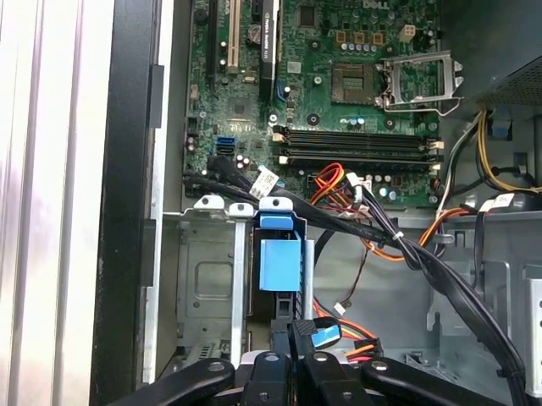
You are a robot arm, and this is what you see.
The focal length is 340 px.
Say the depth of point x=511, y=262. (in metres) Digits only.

0.232

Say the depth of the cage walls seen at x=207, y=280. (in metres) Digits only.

0.322

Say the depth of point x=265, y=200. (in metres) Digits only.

0.174

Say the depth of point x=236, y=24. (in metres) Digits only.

0.312

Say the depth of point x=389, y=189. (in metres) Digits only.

0.318

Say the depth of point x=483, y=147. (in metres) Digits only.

0.304

